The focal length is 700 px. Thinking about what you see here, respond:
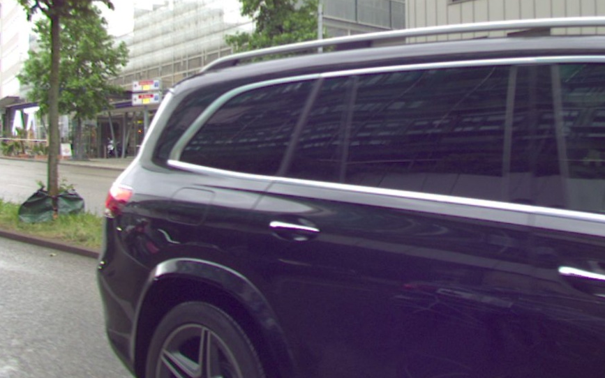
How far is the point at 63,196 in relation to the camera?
10295mm

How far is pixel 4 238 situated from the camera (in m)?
9.28

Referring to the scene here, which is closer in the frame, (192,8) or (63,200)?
(63,200)

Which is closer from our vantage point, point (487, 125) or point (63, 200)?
point (487, 125)

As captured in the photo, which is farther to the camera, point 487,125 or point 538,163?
point 487,125

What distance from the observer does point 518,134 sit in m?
2.08

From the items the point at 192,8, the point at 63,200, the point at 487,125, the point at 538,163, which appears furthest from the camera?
the point at 192,8

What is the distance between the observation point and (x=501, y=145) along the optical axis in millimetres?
2123

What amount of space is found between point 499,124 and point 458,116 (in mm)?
142

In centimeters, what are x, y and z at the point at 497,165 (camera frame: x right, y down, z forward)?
(61, -7, 217)

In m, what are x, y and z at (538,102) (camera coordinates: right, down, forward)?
(0.75, -0.27, 2.16)

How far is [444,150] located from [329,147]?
58cm

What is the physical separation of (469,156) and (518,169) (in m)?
0.30

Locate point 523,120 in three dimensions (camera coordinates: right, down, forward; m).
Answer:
(0.66, -0.20, 2.04)

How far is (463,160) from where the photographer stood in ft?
7.03

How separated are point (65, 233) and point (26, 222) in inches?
50.5

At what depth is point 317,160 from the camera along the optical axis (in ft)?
8.60

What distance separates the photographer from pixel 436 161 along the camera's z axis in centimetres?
232

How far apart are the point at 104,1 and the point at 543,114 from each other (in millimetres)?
9323

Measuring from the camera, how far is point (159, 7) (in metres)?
46.0

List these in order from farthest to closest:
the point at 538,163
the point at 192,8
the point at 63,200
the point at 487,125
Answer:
the point at 192,8 > the point at 63,200 > the point at 487,125 > the point at 538,163

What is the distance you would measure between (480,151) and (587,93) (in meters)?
0.39

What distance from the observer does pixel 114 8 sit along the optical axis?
10.6 m
